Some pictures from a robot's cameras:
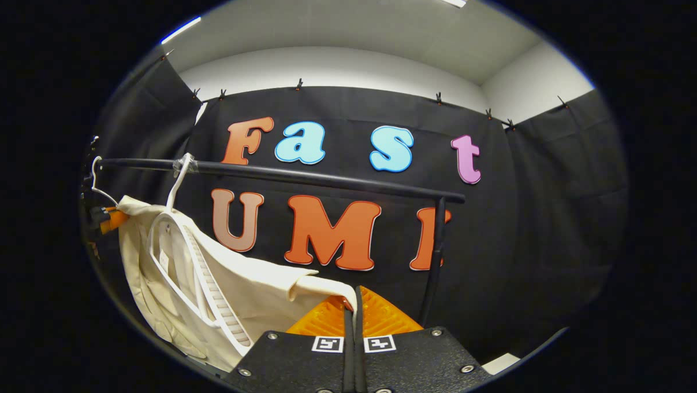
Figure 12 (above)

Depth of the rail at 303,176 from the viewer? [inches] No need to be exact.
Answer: Depth: 10 in.
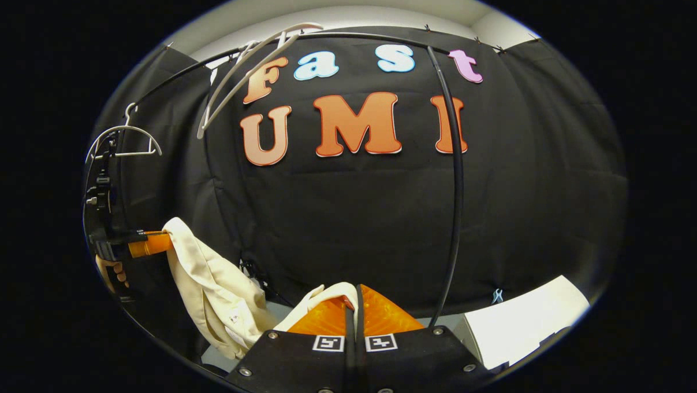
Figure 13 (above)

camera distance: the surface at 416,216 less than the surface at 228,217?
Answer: yes
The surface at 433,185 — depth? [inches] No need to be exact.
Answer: The camera is 29 in from the surface at 433,185.
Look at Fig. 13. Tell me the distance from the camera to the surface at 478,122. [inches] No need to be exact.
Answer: About 27 in from the camera.
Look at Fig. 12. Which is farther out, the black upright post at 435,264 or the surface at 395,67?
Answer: The surface at 395,67 is more distant.
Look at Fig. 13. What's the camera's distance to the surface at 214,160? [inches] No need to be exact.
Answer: The depth is 35 in.
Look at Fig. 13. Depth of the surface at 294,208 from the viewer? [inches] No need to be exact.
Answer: About 34 in from the camera.
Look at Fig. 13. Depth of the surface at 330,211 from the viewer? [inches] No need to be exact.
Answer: Approximately 33 in.
